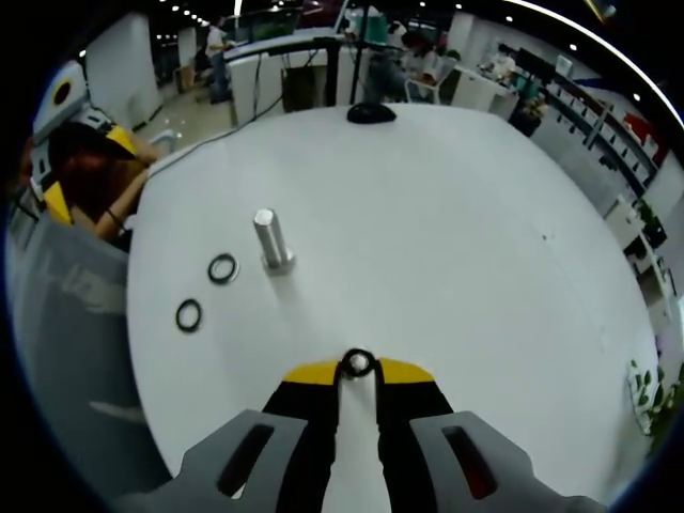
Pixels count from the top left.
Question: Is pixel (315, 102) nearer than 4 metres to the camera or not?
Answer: yes

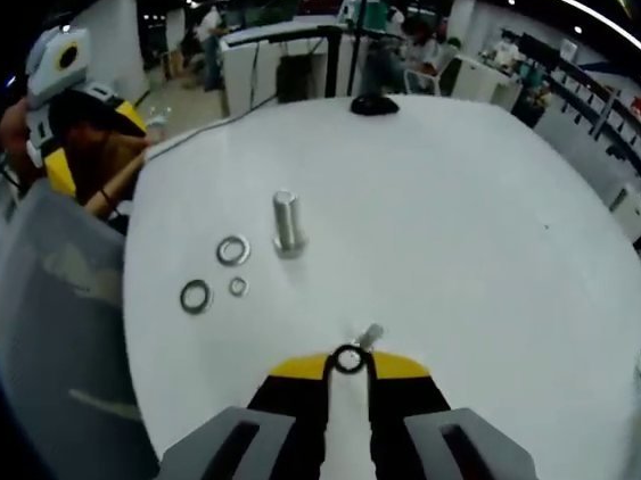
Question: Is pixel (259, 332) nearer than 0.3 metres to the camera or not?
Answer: yes

